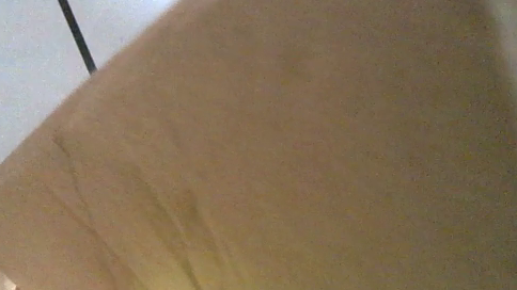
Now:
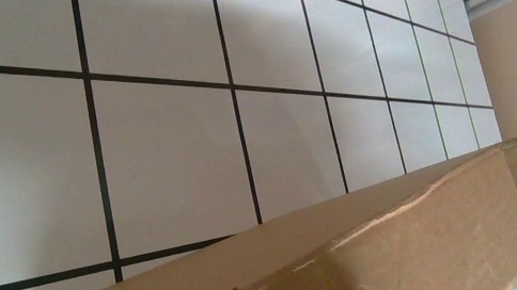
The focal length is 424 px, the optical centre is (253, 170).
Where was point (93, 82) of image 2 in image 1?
out of view
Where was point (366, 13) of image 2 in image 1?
out of view
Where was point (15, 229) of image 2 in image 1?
out of view
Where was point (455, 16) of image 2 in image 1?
out of view
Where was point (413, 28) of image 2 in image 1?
out of view
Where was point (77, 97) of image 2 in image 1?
out of view
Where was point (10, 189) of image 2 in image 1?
out of view
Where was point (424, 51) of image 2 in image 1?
out of view
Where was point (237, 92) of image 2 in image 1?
out of view
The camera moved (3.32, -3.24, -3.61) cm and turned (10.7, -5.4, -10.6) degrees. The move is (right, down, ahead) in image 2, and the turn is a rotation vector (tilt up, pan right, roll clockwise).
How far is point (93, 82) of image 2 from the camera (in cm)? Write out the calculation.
Match in image 1: out of view, so can't triangulate
Depth ~ 22.5 cm
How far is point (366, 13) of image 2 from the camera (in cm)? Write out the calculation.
Match in image 1: out of view, so can't triangulate
Depth ~ 43.6 cm
